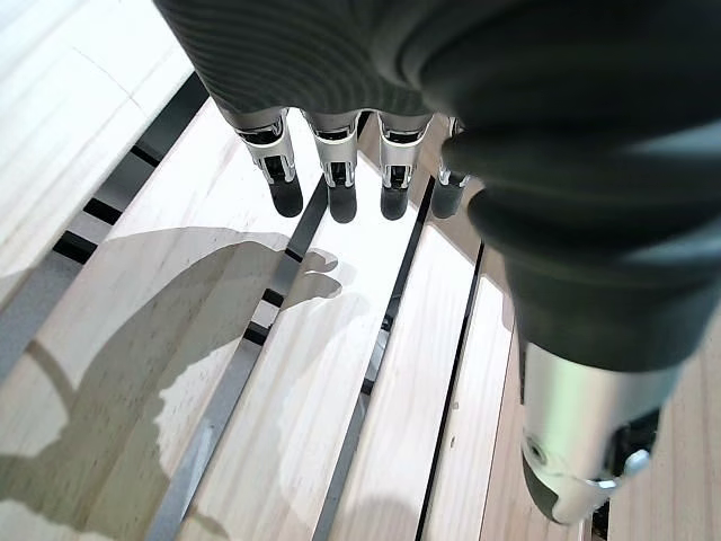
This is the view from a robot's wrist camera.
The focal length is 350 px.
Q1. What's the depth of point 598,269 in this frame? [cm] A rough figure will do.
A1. 6 centimetres.

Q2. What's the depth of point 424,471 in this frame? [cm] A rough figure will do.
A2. 25 centimetres.

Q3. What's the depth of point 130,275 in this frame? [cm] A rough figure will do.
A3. 16 centimetres.

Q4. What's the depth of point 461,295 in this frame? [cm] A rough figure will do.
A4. 30 centimetres.

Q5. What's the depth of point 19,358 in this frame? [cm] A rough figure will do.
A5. 14 centimetres.

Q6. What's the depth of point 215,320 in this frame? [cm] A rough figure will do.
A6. 18 centimetres.

